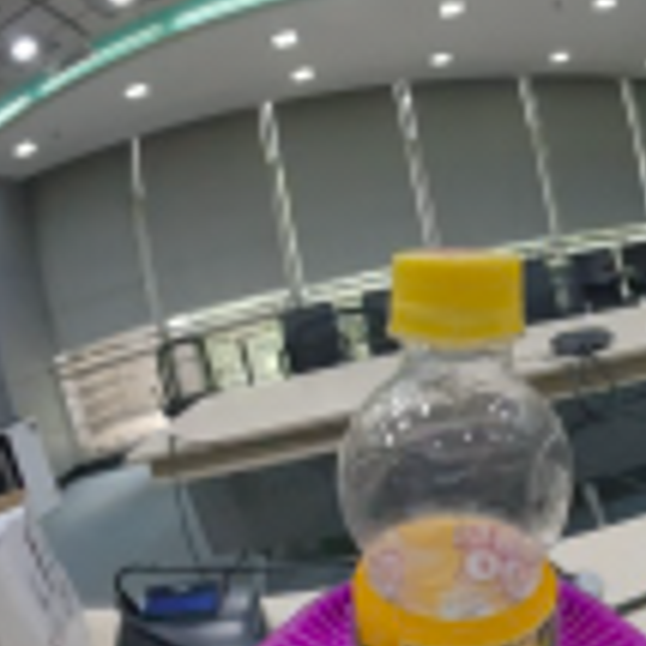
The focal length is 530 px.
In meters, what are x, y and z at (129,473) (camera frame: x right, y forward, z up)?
(-1.836, 4.481, -1.296)

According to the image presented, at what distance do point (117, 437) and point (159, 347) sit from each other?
116.0 cm

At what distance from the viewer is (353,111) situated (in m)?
5.040

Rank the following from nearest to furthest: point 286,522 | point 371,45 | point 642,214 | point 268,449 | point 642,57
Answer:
1. point 268,449
2. point 286,522
3. point 371,45
4. point 642,57
5. point 642,214

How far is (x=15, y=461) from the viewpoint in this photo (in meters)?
3.525

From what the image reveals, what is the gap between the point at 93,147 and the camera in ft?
15.320

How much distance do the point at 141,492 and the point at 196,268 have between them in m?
2.156

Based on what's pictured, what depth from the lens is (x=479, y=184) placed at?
5127 millimetres

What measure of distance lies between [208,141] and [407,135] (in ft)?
6.519

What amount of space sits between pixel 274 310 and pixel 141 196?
1.804 meters

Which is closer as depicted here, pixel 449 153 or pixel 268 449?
pixel 268 449

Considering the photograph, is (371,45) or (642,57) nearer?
(371,45)

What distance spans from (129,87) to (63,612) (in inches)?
156.97

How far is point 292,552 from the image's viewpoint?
74.56 inches

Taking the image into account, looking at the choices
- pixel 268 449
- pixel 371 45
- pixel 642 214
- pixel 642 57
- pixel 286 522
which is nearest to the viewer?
pixel 268 449

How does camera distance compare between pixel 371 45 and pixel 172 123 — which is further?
pixel 172 123

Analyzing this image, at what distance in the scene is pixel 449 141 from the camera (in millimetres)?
5094

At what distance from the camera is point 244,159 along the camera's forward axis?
499.8 centimetres

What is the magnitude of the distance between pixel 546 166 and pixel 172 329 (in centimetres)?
418.6

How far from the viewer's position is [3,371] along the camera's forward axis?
12.901 feet

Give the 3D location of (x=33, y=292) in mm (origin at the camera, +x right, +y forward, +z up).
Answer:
(-2942, 4650, 371)

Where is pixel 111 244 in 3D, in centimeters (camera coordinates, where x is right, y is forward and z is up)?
(-216.2, 496.7, 81.1)

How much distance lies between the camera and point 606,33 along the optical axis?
3.816 metres
